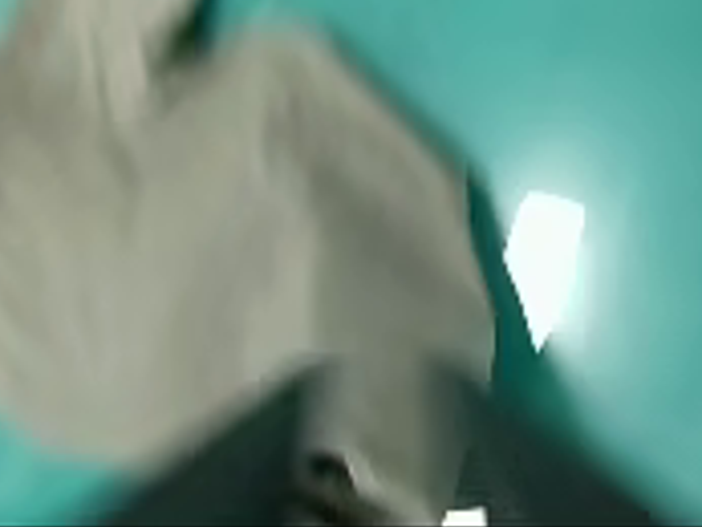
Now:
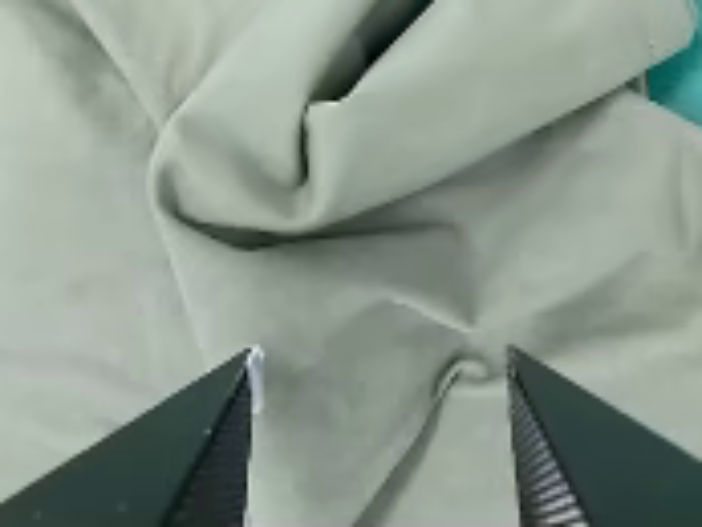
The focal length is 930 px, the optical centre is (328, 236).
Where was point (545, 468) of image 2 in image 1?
on the gripper
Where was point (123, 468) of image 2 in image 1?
on the gripper
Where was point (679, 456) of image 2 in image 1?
on the gripper
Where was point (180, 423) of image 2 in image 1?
on the gripper
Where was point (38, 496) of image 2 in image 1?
on the gripper
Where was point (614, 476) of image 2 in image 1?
on the gripper
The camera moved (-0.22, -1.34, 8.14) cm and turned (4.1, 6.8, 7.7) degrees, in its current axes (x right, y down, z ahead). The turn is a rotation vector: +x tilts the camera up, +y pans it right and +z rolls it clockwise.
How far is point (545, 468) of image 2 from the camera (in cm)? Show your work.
Same point in image 1: it moves with the camera, so can't triangulate
Depth by eye ≈ 14.5 cm
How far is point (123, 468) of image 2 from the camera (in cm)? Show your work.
Same point in image 1: it moves with the camera, so can't triangulate
Depth by eye ≈ 11.8 cm
